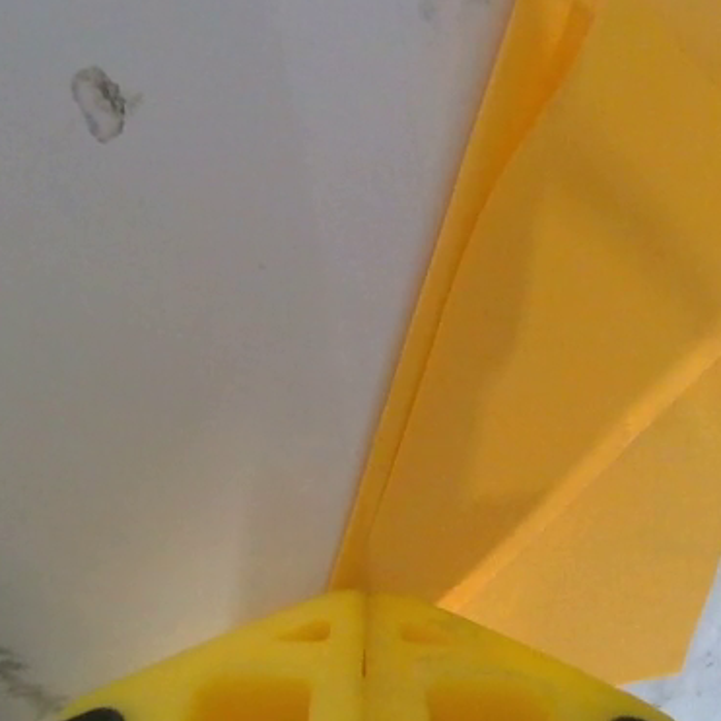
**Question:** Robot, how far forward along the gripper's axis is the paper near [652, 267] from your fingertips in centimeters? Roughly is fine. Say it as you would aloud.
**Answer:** four centimetres

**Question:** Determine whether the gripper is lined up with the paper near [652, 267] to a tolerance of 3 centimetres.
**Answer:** nope

